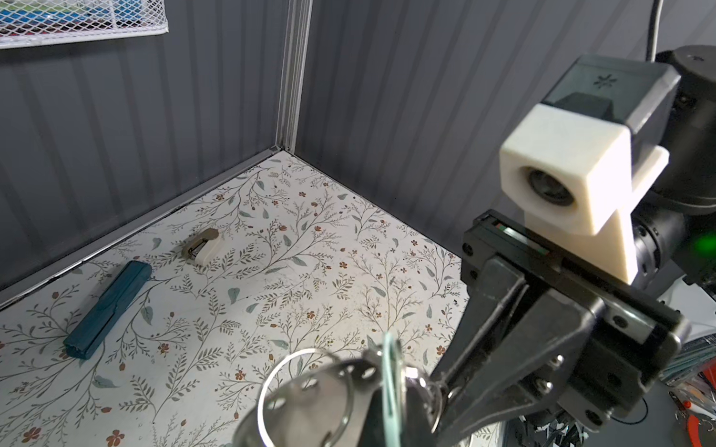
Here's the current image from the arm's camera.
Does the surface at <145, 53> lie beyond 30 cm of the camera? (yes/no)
yes
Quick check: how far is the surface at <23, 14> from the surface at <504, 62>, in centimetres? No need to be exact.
Close to 63 cm.
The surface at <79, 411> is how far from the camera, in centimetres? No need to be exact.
The depth is 43 cm.
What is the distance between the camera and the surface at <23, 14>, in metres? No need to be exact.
Close to 0.32 m.
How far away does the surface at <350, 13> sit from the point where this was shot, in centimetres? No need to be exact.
Maybe 68 cm.
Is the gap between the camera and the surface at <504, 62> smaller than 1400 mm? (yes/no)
yes
